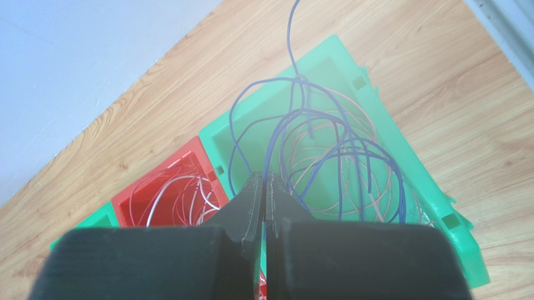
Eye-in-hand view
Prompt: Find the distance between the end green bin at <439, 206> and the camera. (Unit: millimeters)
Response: ~140 millimeters.

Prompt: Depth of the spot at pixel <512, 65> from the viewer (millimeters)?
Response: ~188 millimeters.

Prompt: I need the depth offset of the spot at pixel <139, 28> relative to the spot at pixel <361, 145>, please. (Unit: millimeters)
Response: ~52 millimeters.

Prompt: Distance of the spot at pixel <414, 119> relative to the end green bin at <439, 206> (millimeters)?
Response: ~96 millimeters.

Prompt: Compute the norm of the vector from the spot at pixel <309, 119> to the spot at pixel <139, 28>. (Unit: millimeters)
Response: ~200 millimeters.

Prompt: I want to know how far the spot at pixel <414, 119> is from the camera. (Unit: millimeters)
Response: ~214 millimeters.

